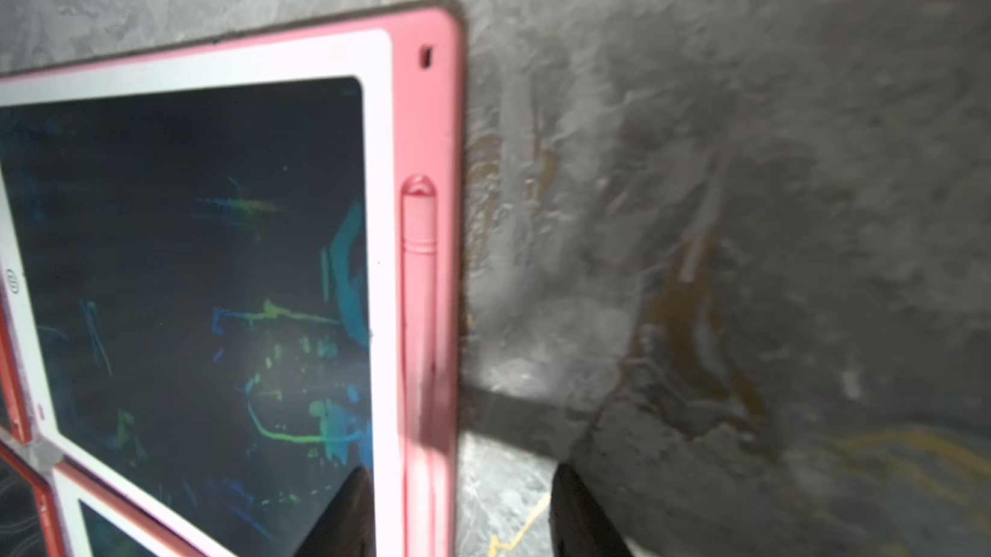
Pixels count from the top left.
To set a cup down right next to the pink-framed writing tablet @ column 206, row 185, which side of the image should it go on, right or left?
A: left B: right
A
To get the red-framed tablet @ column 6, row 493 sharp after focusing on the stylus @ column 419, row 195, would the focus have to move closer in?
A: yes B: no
B
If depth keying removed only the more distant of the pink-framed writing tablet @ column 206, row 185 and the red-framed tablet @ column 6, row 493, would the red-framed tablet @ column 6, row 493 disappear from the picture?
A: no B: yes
B
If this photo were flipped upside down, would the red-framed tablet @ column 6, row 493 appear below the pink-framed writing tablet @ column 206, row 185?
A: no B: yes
A
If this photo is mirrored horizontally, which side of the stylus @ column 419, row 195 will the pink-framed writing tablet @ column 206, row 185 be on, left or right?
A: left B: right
B
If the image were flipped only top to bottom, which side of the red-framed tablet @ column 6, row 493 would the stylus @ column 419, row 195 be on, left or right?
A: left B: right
B
